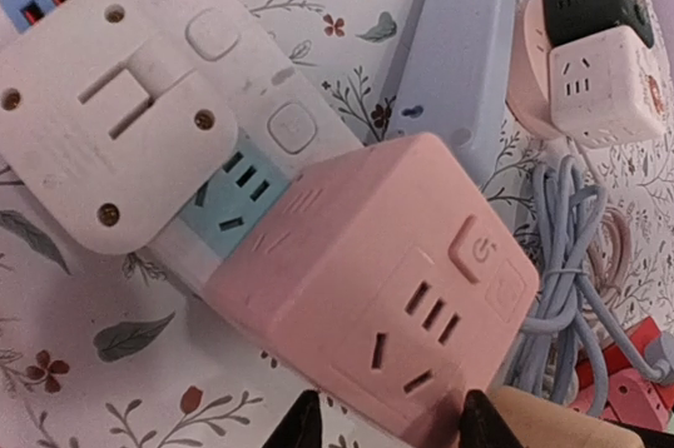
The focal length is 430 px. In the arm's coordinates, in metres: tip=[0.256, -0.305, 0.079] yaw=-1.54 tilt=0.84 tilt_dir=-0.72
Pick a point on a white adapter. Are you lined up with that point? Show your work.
White adapter: pixel (608, 103)
Going straight down, the gripper lands at: (392, 412)
Error right in the image: about 0.154 m
Error up in the image: about 0.116 m
Image right, in the arm's axes = (cos(yaw), sin(yaw)) = (cos(-1.54), sin(-1.54)) = (0.031, -1.000)
Image up, in the arm's axes = (-sin(yaw), cos(yaw)) = (1.000, 0.031)
Move = error right * image right + error up * image up = 0.154 * (0.031, -1.000) + 0.116 * (1.000, 0.031) = (0.121, -0.150) m
Target = tip + move = (0.256, -0.305) + (0.121, -0.150) = (0.377, -0.455) m
Length of the move = sqrt(0.121^2 + (-0.150)^2) = 0.193 m
Lined up (within 0.02 m)? 0.193 >= 0.02, so no
